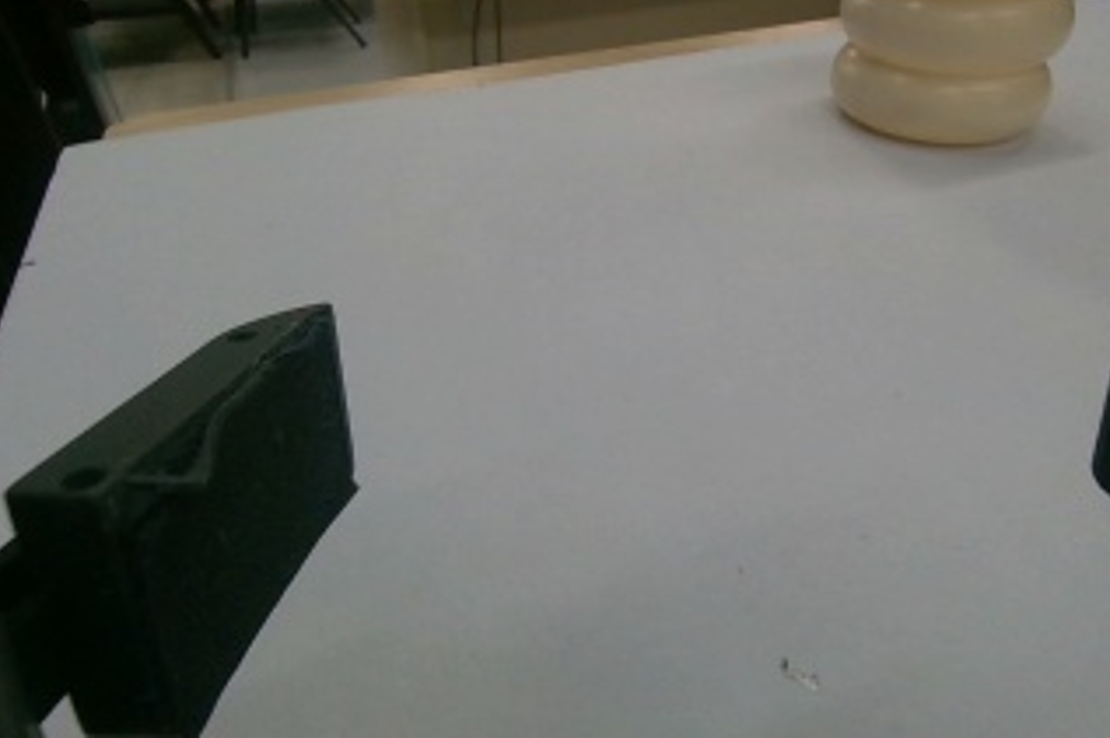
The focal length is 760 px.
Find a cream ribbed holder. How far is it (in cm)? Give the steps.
Pixel: (957, 1)
Opposite edges: (842, 20), (1073, 20)
Size in the image = 1073 - 842 = 231 px
Real size: about 9.9 cm
Depth = focal length * real size / size in the image = 760 * 9.9 / 231 = 32.6 cm
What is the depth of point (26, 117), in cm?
113.6
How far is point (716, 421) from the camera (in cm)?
20.1
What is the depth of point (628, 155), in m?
0.349
